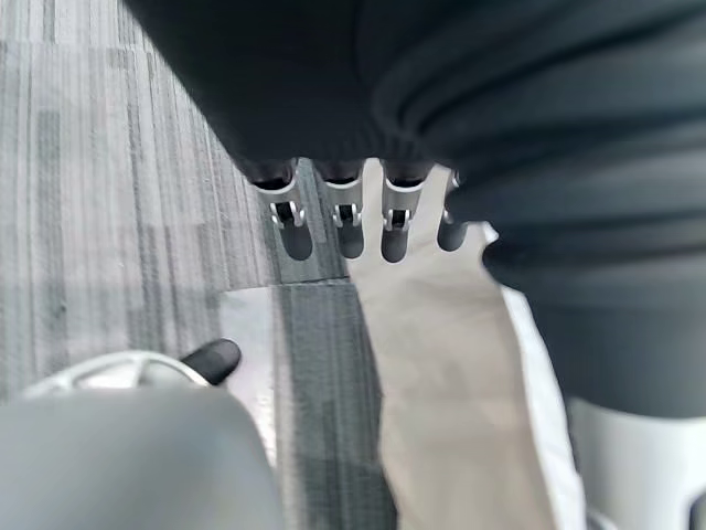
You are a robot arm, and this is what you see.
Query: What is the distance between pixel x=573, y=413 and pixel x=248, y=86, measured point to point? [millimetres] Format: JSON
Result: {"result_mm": 95}
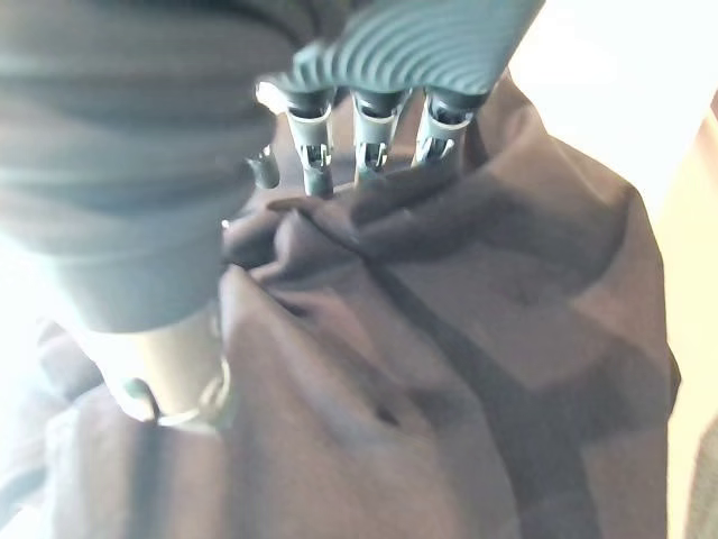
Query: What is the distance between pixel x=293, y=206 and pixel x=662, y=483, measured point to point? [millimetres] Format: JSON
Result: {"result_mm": 147}
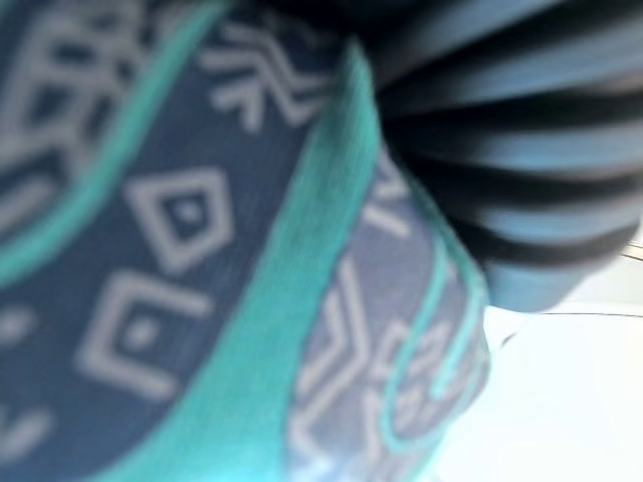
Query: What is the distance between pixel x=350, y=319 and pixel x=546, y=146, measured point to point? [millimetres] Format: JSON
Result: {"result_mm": 46}
